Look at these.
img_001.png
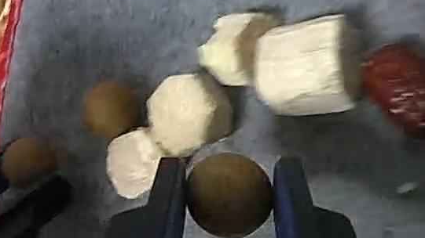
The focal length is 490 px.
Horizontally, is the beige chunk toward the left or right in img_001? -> Right
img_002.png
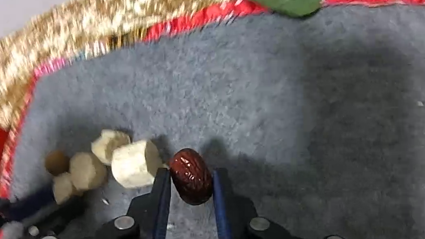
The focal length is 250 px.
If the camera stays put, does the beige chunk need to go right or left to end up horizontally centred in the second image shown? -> Right
